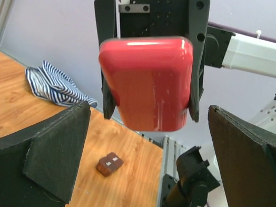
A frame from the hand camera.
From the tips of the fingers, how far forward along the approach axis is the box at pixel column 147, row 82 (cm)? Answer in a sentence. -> In the pointing direction, the distance still to close between the jaws and the box at pixel column 147, row 82 is 1.1 centimeters.
